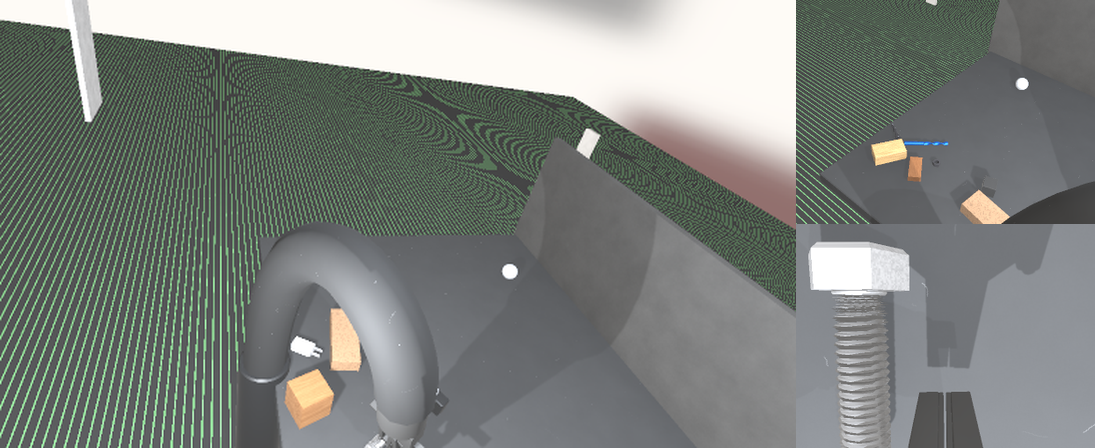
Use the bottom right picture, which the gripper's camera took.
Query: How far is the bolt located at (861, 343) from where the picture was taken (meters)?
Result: 0.095
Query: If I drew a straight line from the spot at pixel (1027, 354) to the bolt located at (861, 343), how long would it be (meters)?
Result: 0.067
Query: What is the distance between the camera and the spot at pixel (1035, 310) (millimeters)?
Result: 115
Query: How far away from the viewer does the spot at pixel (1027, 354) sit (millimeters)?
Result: 118
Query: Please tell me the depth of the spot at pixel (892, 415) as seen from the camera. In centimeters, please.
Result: 12.4
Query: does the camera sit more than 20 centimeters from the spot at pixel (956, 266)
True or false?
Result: False.
